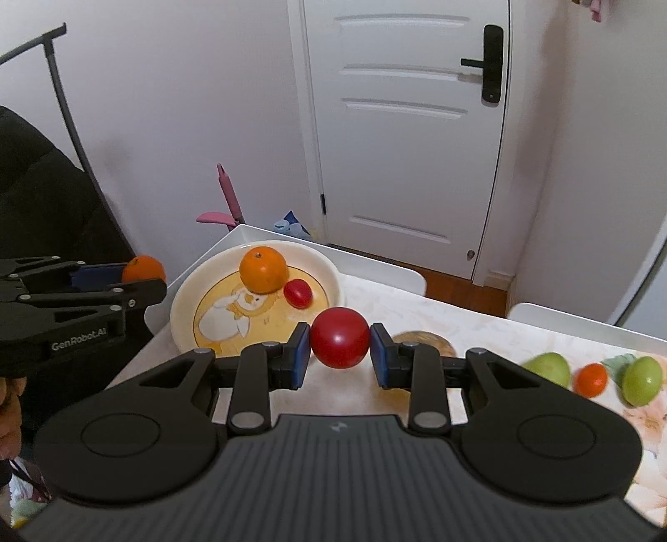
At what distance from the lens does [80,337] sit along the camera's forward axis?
0.327 ft

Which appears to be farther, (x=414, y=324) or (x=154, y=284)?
(x=414, y=324)

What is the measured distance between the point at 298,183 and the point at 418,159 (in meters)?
0.552

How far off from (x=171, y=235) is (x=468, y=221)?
1.114 meters

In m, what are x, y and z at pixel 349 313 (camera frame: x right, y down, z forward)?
(0.005, 0.025, 0.141)

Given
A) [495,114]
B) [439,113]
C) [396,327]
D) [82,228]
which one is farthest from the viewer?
[439,113]

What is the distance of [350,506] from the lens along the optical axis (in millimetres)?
36

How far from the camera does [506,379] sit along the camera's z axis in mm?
76

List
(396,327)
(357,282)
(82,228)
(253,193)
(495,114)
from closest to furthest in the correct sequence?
(396,327) < (357,282) < (82,228) < (495,114) < (253,193)

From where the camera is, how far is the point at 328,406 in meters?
0.270

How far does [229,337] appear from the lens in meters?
0.327

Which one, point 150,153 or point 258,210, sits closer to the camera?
point 150,153

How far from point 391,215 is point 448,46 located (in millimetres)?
777

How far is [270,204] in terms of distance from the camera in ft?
4.127

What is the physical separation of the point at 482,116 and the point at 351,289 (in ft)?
2.972

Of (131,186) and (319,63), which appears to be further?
(319,63)

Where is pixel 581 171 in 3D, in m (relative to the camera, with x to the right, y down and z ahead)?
(0.577, -0.208, 0.545)

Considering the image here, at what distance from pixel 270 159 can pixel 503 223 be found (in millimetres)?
978

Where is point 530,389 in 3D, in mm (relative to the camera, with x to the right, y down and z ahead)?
(47, 32, 61)

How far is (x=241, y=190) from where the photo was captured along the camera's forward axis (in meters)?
1.080

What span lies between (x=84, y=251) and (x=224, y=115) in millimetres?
640

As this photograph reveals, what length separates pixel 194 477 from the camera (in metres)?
0.039

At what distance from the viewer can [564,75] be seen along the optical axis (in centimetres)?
66.1
